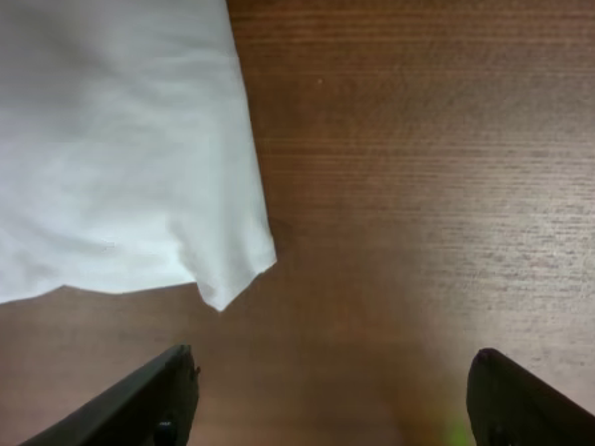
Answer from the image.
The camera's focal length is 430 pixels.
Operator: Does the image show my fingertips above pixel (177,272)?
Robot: no
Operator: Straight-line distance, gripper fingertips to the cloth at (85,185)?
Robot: 15.9 centimetres
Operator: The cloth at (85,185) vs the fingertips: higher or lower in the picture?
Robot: higher
